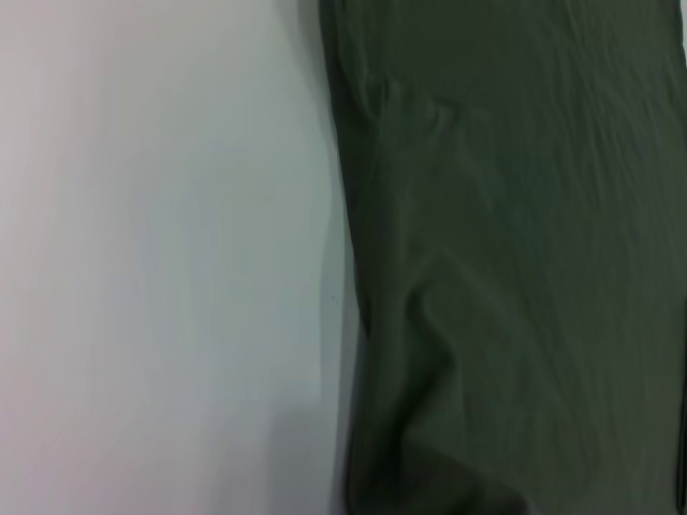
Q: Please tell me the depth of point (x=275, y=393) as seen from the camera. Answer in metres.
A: Close to 0.198 metres.
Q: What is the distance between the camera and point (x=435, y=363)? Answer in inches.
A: Maybe 9.6 inches.
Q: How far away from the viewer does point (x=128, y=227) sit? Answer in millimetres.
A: I'd say 178 millimetres.
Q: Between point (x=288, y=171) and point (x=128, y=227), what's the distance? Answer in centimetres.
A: ~6.7 centimetres
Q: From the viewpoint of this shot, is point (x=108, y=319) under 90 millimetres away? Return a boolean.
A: false
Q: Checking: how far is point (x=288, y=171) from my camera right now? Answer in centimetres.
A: I'd estimate 22.7 centimetres.
